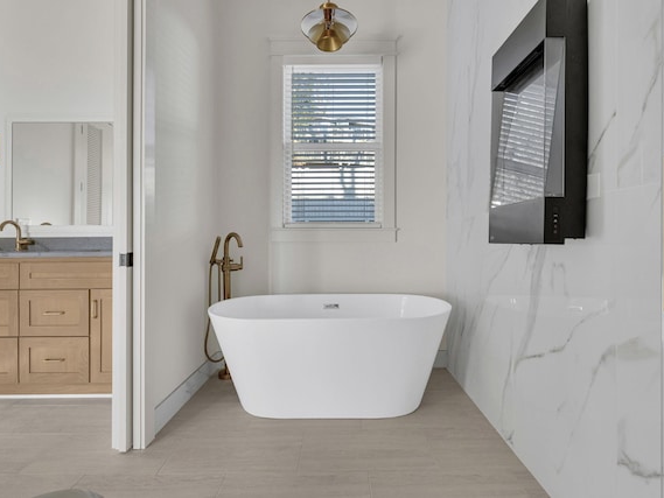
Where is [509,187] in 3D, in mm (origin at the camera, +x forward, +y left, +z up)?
(2017, -775, 270)

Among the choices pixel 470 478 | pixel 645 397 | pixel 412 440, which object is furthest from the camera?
pixel 412 440

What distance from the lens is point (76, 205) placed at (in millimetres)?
3292

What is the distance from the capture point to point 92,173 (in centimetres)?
329

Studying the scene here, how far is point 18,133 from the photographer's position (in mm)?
3265

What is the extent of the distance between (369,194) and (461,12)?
134 cm

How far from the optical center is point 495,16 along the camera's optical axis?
2.35 metres

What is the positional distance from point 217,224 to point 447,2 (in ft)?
7.63

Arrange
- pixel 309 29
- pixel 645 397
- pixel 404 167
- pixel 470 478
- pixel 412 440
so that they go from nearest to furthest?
pixel 645 397 < pixel 470 478 < pixel 412 440 < pixel 309 29 < pixel 404 167

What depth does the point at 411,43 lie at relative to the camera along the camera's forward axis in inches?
133

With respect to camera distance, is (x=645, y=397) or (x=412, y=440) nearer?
(x=645, y=397)

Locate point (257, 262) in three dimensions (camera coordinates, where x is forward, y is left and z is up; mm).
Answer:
(3392, 551, -103)

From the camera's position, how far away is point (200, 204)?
2997 millimetres

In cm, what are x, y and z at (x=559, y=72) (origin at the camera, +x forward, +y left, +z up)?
(152, -75, 58)

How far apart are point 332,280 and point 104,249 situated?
1.64 m

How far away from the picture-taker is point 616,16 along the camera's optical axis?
4.34 feet

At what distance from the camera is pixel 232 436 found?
2242 millimetres

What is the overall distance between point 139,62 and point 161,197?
658 millimetres

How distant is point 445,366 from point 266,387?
4.92ft

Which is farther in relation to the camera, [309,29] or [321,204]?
[321,204]

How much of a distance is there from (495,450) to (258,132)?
2.55 metres

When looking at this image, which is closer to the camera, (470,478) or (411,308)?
(470,478)

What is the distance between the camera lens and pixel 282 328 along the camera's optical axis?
2321 mm
